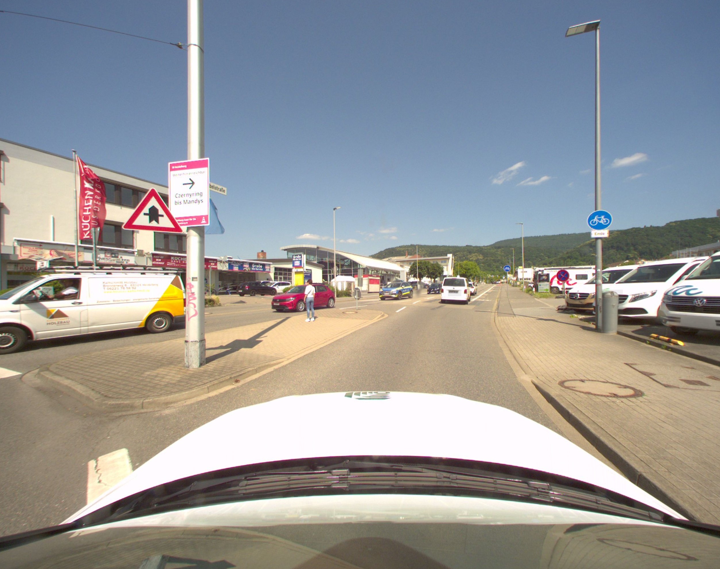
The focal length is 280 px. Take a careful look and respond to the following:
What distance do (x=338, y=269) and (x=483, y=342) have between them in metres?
22.3

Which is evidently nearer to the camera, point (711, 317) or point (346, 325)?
point (711, 317)

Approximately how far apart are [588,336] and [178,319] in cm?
1237

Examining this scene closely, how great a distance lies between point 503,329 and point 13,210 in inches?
1213

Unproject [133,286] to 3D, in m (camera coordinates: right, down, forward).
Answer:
(-6.89, 0.07, 8.57)

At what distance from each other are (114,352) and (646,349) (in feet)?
37.7

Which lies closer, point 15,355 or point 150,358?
point 150,358

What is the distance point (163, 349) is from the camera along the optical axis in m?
6.57

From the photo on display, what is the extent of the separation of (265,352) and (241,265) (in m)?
28.1

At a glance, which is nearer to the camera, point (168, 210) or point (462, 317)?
point (168, 210)

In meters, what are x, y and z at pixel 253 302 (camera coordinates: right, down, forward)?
(-7.96, 1.35, 20.89)

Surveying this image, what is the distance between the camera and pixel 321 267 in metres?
48.9

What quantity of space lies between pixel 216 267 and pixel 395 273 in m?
43.2

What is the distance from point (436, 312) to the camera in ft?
47.3

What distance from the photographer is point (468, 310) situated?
1549cm

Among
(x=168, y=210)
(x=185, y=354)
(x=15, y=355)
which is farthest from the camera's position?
(x=15, y=355)

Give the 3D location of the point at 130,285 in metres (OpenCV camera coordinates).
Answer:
(-6.94, 0.04, 8.51)

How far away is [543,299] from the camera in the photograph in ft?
71.2

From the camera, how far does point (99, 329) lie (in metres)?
7.90

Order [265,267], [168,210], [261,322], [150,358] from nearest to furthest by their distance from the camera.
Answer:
1. [168,210]
2. [150,358]
3. [261,322]
4. [265,267]

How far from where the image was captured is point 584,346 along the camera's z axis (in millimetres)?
6276

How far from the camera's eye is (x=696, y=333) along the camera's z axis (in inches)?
252

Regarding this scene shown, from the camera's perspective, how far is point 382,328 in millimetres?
9389
